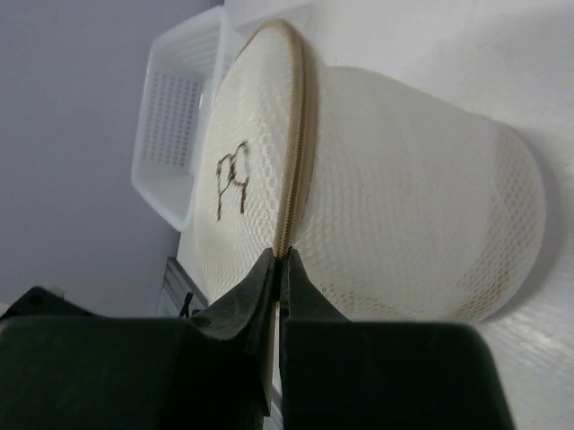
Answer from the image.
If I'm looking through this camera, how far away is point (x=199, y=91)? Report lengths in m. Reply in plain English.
Looks like 0.679m.
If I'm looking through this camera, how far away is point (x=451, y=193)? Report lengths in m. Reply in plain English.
Looks like 0.175m.
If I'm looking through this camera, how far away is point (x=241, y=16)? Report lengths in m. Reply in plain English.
Looks like 0.580m.
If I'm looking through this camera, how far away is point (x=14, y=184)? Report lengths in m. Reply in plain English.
Looks like 0.589m.
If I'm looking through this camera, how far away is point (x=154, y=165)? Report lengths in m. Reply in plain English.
Looks like 0.675m.
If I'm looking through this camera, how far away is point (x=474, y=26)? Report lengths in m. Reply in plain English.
Looks like 0.258m.
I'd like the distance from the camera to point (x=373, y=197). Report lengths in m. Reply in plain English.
0.153m, roughly.
